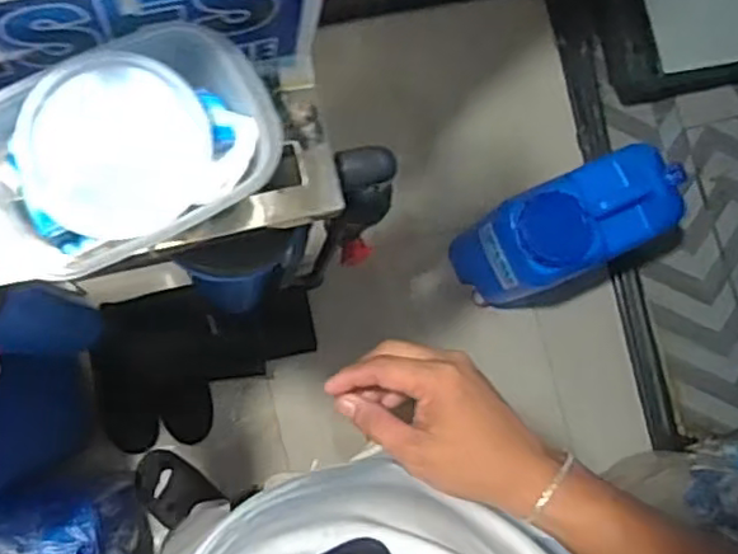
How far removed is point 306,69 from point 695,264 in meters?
1.446

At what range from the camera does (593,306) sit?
171.5 cm

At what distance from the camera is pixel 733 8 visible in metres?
1.874

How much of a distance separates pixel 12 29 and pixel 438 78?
1405 mm

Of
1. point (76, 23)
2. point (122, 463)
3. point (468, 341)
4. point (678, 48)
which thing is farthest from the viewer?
point (678, 48)

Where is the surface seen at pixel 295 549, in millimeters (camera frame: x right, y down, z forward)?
(-45, 167, 457)

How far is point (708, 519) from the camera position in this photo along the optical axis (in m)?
1.251

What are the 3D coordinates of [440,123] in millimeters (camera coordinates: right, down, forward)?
(161, -351, 1780)

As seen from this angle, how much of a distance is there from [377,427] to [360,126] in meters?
1.477

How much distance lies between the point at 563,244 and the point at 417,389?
87.6cm

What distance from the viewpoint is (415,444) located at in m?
0.487

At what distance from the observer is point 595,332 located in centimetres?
171.1

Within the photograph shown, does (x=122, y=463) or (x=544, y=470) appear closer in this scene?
(x=544, y=470)

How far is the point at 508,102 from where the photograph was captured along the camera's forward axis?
1.726m

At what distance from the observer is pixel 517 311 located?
5.529 ft

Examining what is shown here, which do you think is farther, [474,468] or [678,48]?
[678,48]

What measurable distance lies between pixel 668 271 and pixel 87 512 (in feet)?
4.353

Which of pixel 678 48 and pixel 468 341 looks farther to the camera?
pixel 678 48

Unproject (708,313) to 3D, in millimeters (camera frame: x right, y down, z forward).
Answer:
(762, 84, 1762)

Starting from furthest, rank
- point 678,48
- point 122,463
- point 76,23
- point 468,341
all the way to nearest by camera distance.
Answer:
point 678,48, point 468,341, point 122,463, point 76,23

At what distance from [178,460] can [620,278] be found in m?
1.031

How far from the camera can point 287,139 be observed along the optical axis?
1.886ft

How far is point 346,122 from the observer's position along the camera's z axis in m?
1.925
